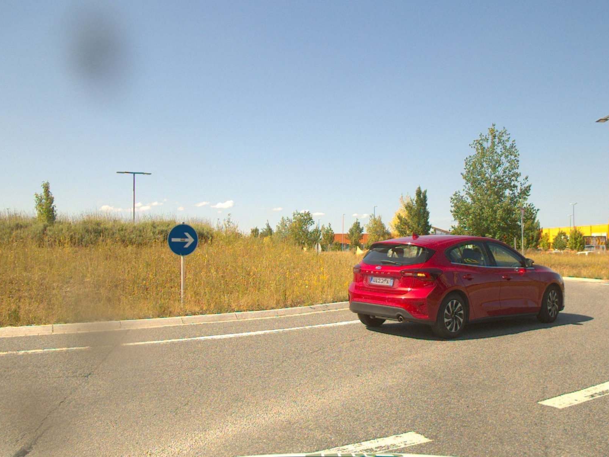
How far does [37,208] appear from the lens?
65.4 feet

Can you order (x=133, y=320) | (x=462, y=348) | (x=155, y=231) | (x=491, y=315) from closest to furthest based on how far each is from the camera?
(x=462, y=348) → (x=491, y=315) → (x=133, y=320) → (x=155, y=231)

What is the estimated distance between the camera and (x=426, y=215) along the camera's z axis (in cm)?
5842

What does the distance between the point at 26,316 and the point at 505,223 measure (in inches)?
1754

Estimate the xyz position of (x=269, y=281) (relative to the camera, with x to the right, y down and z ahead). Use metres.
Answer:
(-0.82, 1.17, 14.39)

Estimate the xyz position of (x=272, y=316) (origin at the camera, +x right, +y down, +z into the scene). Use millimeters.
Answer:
(-576, 1528, 11194)

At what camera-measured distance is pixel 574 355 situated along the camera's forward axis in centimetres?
738

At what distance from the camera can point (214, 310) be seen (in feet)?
37.2

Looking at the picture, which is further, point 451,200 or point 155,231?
point 451,200

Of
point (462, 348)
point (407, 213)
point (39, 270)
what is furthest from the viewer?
point (407, 213)

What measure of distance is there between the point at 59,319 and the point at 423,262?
5.90 meters

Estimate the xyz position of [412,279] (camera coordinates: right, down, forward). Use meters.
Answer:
(1.48, 0.67, 8.45)

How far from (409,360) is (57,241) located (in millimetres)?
12201

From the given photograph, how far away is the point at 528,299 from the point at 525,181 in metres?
44.2

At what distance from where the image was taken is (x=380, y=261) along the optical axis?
8843 millimetres

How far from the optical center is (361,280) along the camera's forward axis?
30.0 ft

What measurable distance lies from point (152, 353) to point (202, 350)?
63 cm

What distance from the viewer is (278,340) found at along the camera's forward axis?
8739 millimetres

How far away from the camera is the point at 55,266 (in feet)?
44.2

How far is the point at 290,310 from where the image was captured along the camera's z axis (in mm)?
11666

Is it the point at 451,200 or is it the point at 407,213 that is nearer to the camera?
the point at 451,200

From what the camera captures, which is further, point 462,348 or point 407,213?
point 407,213

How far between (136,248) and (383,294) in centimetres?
991
